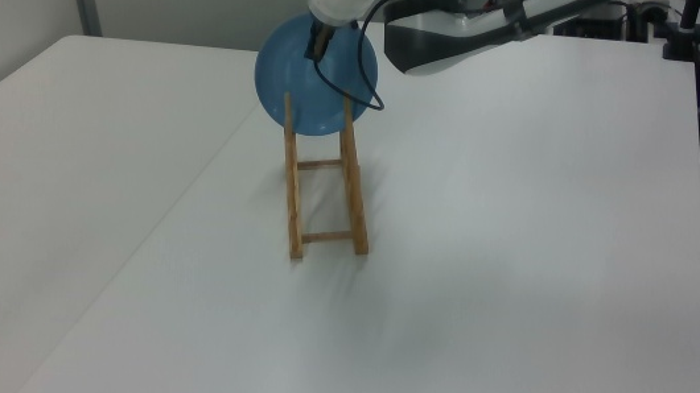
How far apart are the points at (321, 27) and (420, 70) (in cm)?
22.3
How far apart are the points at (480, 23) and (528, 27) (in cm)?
5.5
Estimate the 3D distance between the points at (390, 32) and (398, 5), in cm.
3.3
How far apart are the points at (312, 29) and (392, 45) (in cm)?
24.4
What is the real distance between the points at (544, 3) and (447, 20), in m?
0.109
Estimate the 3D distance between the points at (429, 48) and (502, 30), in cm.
8.3
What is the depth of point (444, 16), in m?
0.939
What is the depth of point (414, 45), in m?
0.949
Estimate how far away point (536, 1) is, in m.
0.894
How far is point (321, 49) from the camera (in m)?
1.154
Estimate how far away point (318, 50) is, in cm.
115.7
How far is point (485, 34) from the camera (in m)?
0.926
